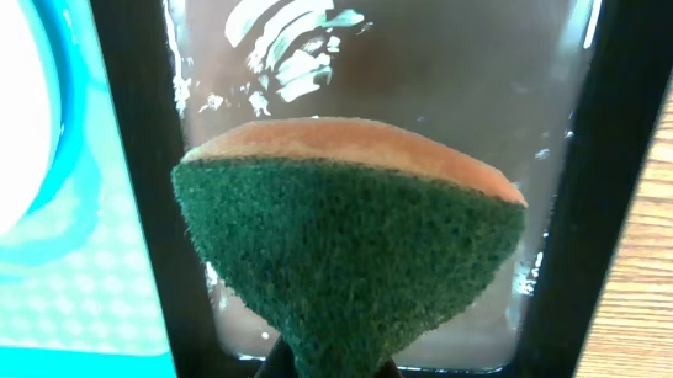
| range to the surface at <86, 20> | 165 mm. |
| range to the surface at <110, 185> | 199 mm. |
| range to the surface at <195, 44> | 167 mm. |
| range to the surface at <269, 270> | 69 mm. |
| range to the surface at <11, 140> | 188 mm. |
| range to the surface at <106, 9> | 131 mm. |
